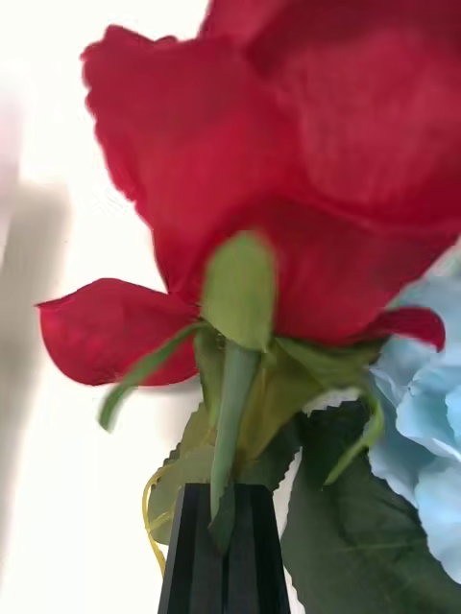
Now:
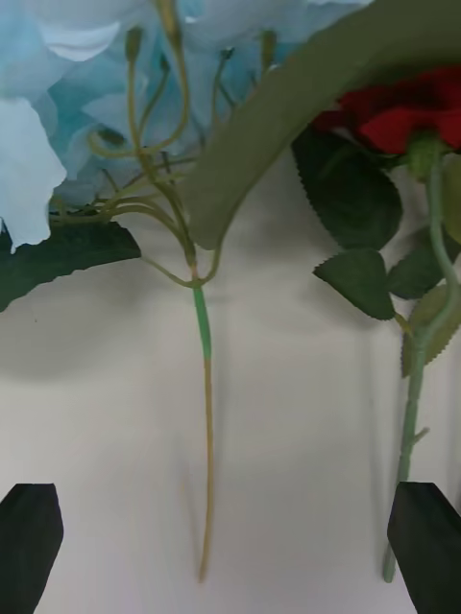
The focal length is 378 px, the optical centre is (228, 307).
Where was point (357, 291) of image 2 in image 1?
out of view
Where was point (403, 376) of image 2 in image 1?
out of view
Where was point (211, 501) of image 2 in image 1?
out of view
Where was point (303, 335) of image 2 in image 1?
out of view
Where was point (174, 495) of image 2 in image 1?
out of view
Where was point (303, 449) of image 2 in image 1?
out of view
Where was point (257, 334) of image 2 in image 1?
out of view
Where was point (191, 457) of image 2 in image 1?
out of view
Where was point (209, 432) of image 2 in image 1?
out of view
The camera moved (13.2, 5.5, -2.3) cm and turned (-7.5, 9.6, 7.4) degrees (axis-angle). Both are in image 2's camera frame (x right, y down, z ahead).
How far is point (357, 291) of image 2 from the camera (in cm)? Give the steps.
Same point in image 1: out of view, so can't triangulate
Estimated depth ≈ 16.0 cm
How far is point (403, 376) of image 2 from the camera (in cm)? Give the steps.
Same point in image 1: out of view, so can't triangulate
Estimated depth ≈ 20.8 cm
